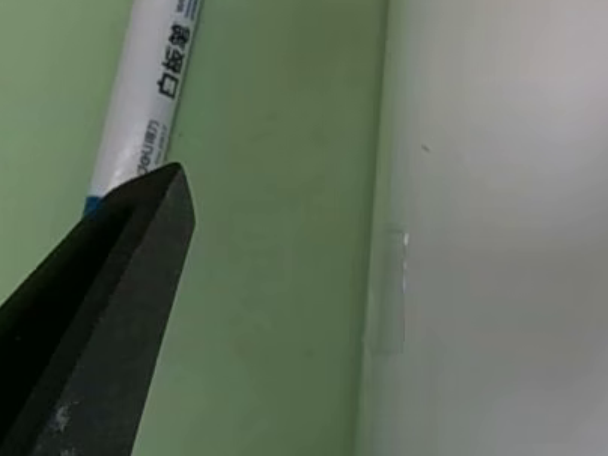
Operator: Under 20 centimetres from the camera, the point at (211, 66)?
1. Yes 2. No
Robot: 2.
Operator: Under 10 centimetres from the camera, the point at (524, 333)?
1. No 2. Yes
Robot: 1.
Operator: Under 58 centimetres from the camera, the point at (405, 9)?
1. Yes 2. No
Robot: 1.
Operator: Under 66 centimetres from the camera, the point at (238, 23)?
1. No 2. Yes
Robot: 2.
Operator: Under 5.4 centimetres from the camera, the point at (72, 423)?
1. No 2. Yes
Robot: 1.
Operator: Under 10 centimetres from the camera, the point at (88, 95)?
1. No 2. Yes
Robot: 1.
